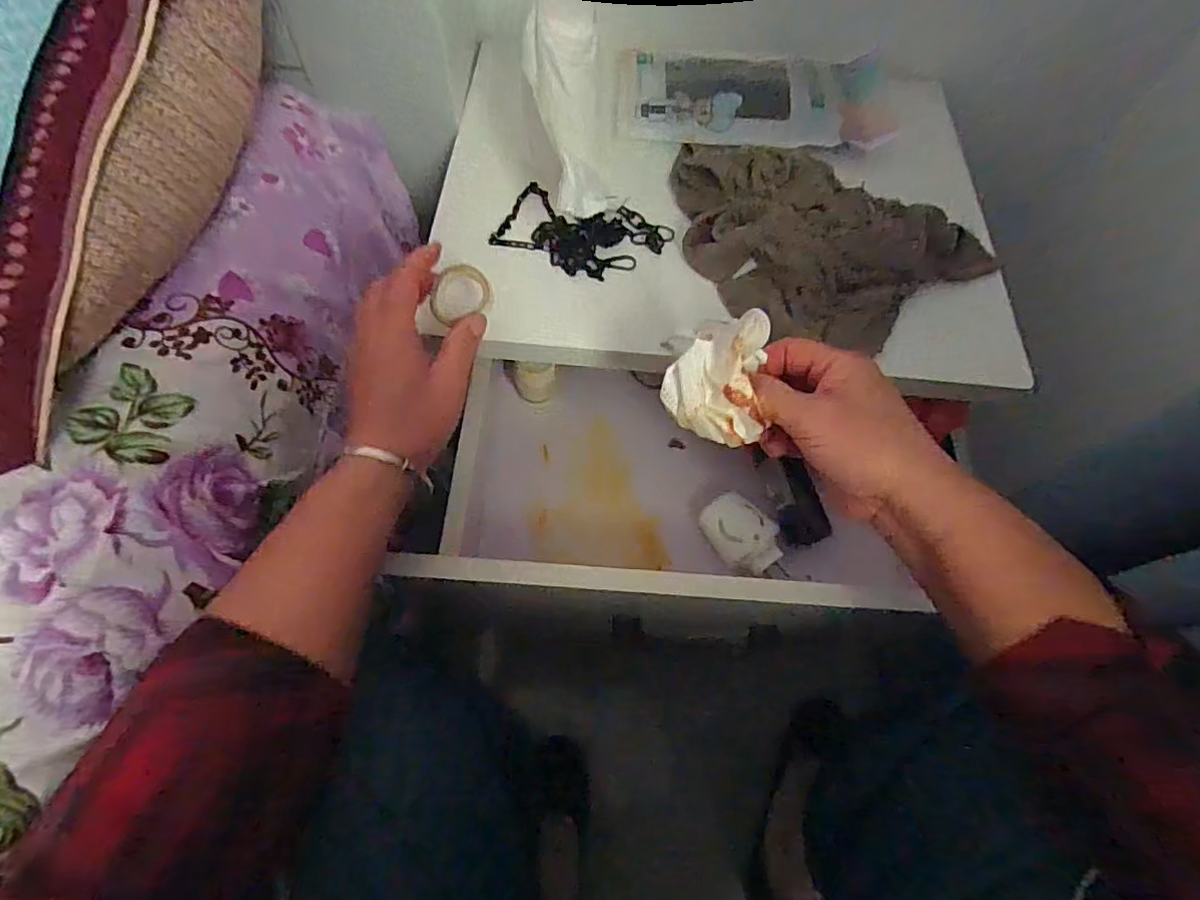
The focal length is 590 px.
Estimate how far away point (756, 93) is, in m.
0.528
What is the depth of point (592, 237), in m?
0.471
